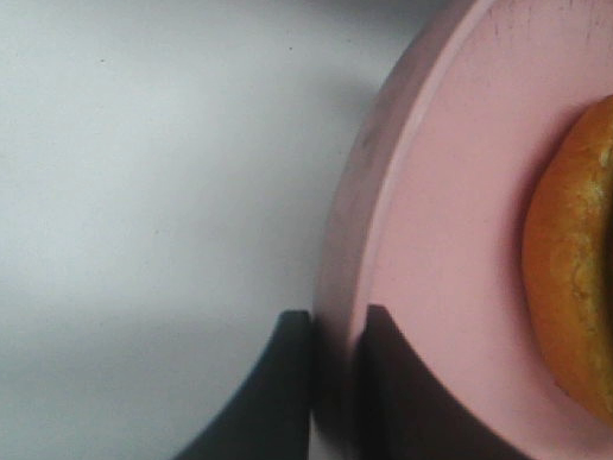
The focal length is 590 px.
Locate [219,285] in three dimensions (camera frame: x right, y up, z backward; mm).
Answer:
(-35, -22, -240)

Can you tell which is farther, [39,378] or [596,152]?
[39,378]

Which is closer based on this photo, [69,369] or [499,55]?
[499,55]

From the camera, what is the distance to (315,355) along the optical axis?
0.111m

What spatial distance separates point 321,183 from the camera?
0.884ft

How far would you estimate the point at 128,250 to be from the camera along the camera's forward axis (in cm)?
21.5

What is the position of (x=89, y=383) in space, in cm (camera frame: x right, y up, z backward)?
(-7.5, -5.3, -21.3)

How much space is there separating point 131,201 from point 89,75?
0.149ft

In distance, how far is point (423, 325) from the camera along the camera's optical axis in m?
0.146

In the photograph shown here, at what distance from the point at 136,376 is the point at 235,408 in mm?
155

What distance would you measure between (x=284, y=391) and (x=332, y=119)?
0.645ft

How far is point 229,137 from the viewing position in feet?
0.776

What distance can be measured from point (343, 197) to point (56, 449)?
153 millimetres

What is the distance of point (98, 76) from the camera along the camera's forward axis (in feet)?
0.664

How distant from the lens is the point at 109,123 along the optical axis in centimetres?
20.7

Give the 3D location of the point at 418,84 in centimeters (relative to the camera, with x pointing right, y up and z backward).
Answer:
(2.1, 2.7, -10.8)

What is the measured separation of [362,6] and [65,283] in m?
0.176

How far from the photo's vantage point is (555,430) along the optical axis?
0.175 metres

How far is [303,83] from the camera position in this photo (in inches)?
10.05

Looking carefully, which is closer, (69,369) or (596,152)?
(596,152)
